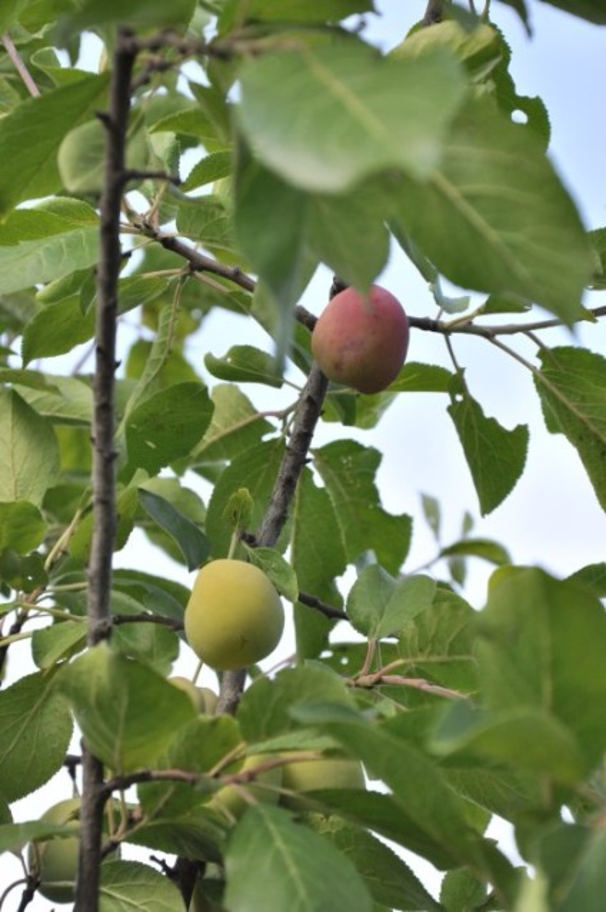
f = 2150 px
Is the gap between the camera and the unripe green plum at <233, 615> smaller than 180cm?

yes

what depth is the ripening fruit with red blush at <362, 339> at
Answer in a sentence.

The ripening fruit with red blush at <362, 339> is at a depth of 87.0cm.

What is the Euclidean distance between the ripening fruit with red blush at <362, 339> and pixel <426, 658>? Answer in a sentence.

The direct distance between the ripening fruit with red blush at <362, 339> and pixel <426, 658> works out to 13.3cm.

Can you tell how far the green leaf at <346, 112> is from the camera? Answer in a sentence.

The distance between the camera and the green leaf at <346, 112> comes out to 58.9cm.

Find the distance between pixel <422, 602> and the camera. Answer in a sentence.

The range from the camera to pixel <422, 602> is 87.5cm.

